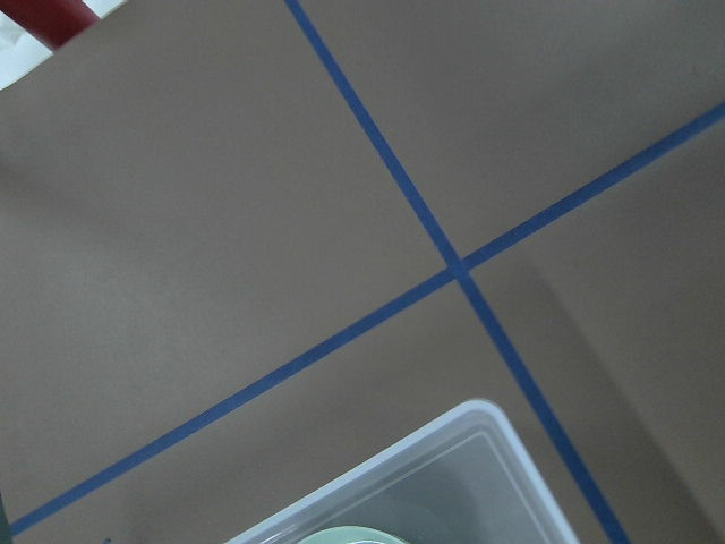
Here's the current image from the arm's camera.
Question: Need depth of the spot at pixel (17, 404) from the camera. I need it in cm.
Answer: 43.0

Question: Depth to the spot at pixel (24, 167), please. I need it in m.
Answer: 0.490

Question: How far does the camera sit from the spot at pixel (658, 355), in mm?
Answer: 324

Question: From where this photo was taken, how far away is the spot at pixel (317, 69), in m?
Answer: 0.435

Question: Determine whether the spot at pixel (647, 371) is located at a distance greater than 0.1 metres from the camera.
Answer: yes

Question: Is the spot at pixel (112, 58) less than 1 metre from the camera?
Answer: yes

